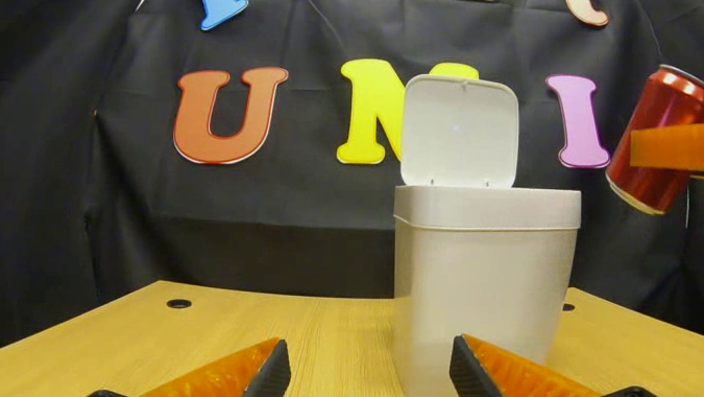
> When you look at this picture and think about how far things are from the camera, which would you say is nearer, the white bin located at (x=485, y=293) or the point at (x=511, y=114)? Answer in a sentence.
Measured from the camera, the closer of the white bin located at (x=485, y=293) and the point at (x=511, y=114) is the white bin located at (x=485, y=293).
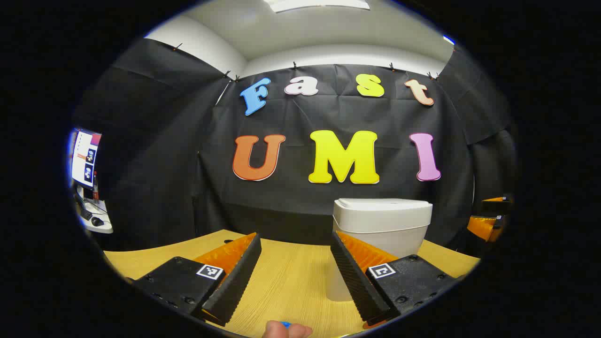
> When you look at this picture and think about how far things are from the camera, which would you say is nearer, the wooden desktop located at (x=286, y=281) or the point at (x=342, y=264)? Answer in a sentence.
Measured from the camera, the closer of the wooden desktop located at (x=286, y=281) and the point at (x=342, y=264) is the point at (x=342, y=264).
